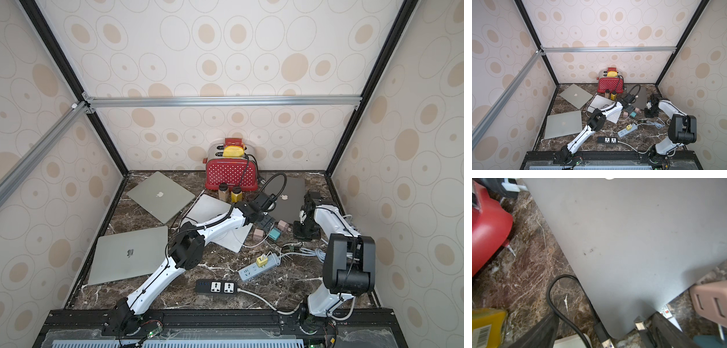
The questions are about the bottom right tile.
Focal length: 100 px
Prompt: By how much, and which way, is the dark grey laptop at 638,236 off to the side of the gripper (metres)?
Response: 0.037 m right or so.

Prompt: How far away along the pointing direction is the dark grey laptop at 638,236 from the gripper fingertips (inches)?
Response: Roughly 1.6 in ahead of the tips.

